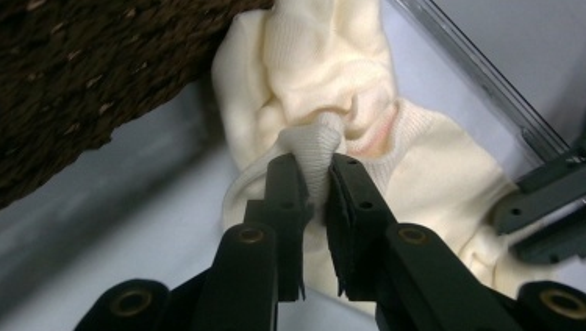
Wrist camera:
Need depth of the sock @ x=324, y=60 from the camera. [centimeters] 12.0 centimeters
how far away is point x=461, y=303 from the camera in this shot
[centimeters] 5.3 centimeters
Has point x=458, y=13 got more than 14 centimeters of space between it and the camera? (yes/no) Yes
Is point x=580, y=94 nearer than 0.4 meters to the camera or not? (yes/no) Yes
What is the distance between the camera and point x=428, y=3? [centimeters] 17.9 centimeters
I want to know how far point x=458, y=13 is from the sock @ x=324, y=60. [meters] 0.112 meters
